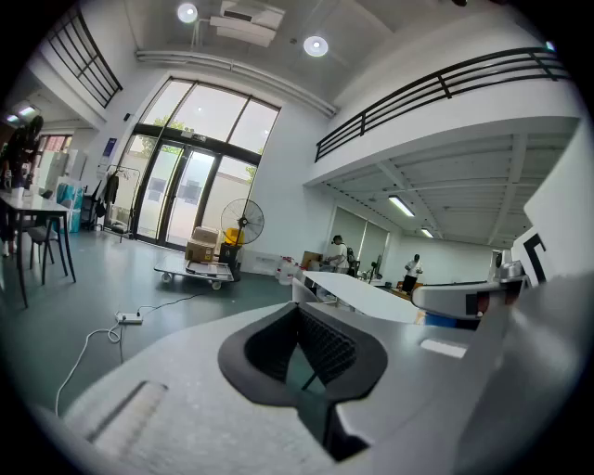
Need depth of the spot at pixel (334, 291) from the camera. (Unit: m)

roughly 0.916 m

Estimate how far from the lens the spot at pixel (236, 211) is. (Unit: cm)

roughly 316.8 cm

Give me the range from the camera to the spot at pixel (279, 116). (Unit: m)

roughly 3.225 m

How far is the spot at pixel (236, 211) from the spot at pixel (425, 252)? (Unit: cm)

roughly 724.5 cm

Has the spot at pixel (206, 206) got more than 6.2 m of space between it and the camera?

no

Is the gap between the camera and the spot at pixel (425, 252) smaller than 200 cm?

no

